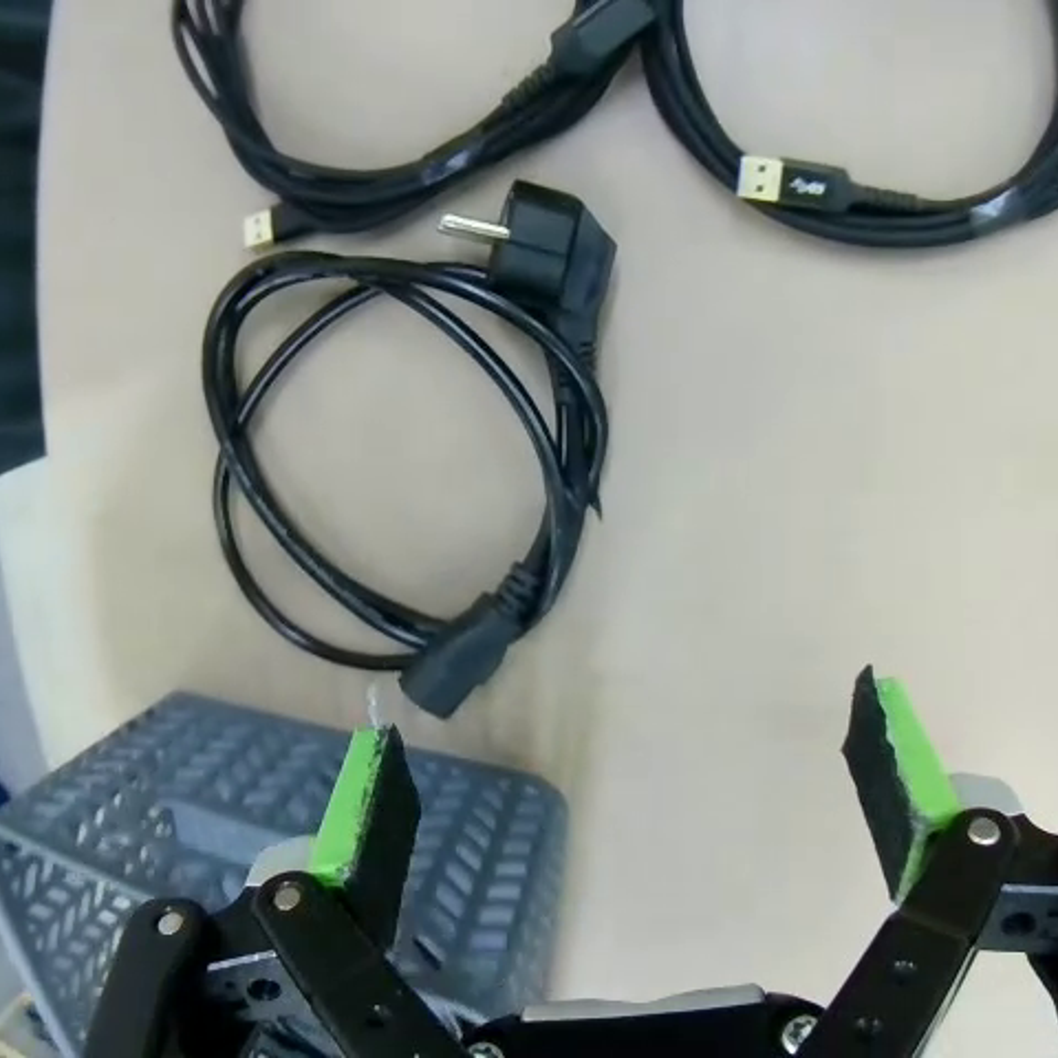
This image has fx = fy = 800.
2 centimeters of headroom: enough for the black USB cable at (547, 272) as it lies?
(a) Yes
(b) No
b
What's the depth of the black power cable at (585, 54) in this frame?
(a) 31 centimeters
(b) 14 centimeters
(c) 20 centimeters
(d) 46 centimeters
c
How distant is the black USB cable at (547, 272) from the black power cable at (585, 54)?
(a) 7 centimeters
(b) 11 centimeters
a
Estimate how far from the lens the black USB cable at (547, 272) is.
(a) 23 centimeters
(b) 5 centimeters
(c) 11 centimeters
a
